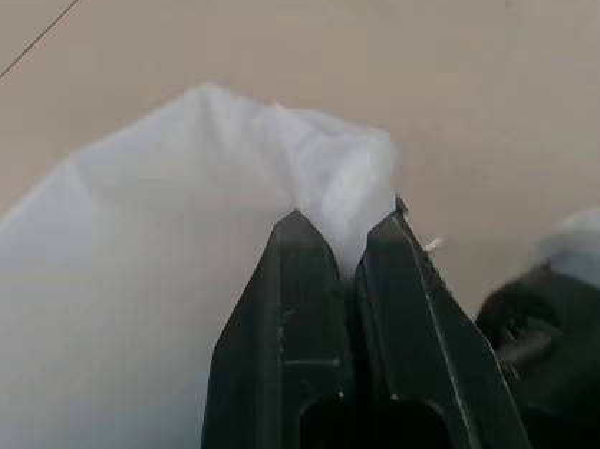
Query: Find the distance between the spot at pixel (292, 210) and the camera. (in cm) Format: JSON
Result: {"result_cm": 8}
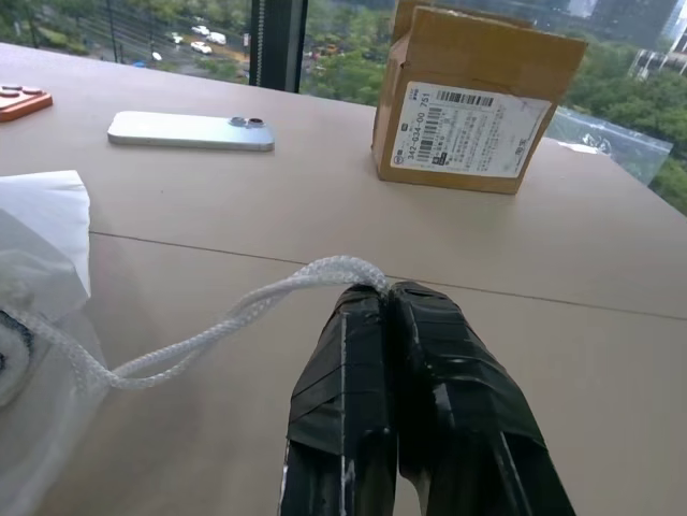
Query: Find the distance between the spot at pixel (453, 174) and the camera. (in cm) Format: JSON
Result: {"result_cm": 34}
